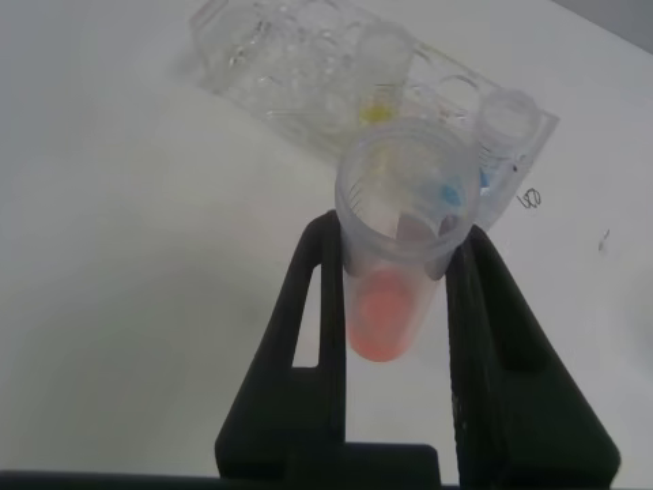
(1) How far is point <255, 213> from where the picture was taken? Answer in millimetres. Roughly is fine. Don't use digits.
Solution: three hundred thirty-three millimetres
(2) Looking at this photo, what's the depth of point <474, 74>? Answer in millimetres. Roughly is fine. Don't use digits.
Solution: three hundred sixty-eight millimetres
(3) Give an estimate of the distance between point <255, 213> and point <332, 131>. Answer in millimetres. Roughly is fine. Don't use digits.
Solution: eighty-eight millimetres
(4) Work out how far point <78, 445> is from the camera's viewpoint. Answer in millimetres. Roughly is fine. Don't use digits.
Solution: two hundred eighty-five millimetres
